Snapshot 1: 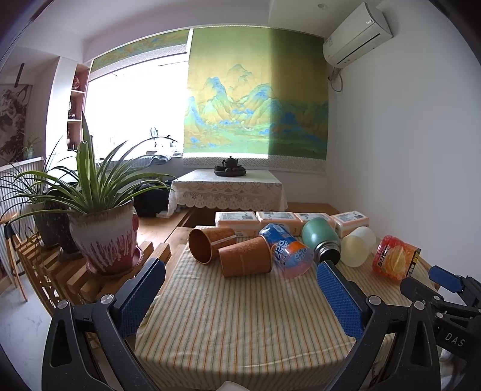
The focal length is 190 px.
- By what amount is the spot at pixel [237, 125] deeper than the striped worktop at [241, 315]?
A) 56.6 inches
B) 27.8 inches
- A) 56.6 inches
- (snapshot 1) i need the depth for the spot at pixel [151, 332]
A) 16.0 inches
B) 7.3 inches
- B) 7.3 inches
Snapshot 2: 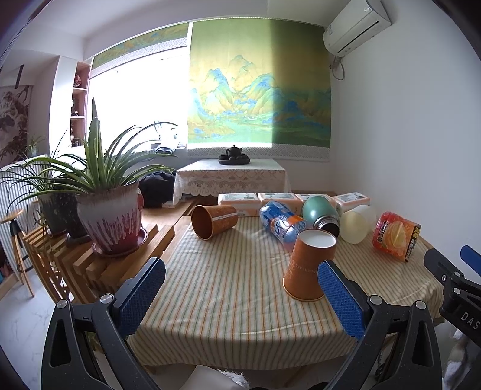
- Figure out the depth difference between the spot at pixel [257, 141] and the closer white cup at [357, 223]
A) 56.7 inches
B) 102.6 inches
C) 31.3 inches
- A) 56.7 inches
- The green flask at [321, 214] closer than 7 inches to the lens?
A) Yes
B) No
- B) No
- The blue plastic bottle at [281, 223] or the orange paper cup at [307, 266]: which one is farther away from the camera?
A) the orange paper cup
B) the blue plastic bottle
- B) the blue plastic bottle
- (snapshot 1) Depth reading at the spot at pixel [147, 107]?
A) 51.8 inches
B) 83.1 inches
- B) 83.1 inches
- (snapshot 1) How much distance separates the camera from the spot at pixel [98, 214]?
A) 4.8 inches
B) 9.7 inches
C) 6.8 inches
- B) 9.7 inches
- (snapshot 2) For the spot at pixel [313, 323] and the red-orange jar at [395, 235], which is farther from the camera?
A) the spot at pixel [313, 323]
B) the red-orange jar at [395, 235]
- B) the red-orange jar at [395, 235]
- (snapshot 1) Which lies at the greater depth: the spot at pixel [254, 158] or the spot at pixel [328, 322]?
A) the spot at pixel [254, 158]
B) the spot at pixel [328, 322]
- A) the spot at pixel [254, 158]
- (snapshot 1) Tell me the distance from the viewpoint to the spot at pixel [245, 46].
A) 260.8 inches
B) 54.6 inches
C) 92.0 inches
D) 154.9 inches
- B) 54.6 inches
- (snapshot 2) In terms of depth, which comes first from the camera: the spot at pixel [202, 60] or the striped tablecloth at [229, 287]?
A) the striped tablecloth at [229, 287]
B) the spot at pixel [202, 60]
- A) the striped tablecloth at [229, 287]
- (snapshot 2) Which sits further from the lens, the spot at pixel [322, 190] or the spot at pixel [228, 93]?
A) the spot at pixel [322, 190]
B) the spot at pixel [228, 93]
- A) the spot at pixel [322, 190]
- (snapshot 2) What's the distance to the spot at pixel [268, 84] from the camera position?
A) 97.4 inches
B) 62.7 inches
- B) 62.7 inches
